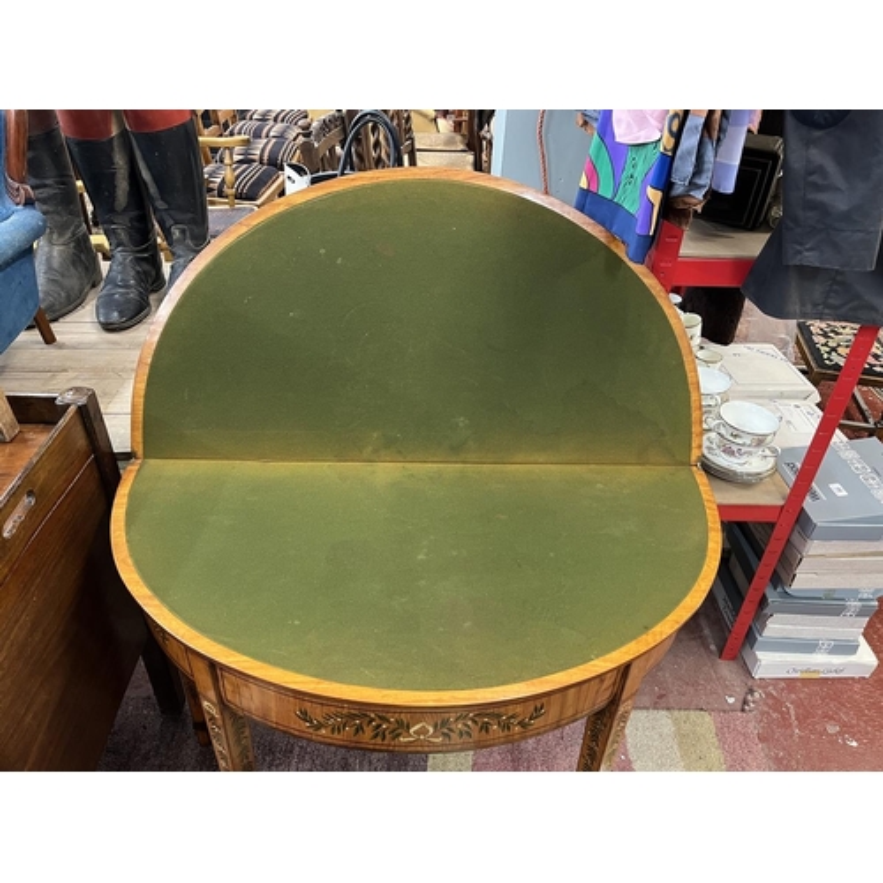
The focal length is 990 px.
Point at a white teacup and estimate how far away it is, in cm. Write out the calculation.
Position in the image: (746, 430)
Opposite edges: (714, 421), (777, 449)
Size in pixels = √((777 - 714)² + (449 - 421)²) = 69 px
Physical size ≈ 13.5 cm
Depth = focal length × physical size / size in pixels = 990 × 13.5 / 69 = 193.7 cm
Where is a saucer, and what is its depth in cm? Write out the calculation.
Position in the image: (732, 467)
Opposite edges: (703, 454), (770, 474)
Size in pixels = √((770 - 703)² + (474 - 454)²) = 70 px
Physical size ≈ 13.5 cm
Depth = focal length × physical size / size in pixels = 990 × 13.5 / 70 = 190.9 cm
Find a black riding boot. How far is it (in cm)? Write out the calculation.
Position in the image: (120, 228)
Opposite edges: (106, 138), (136, 324)
Size in pixels = √((136 - 106)² + (324 - 138)²) = 188 px
Physical size ≈ 44.5 cm
Depth = focal length × physical size / size in pixels = 990 × 44.5 / 188 = 234.3 cm
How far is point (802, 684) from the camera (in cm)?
204.7
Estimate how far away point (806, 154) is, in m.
1.506
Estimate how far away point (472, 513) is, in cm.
159.1
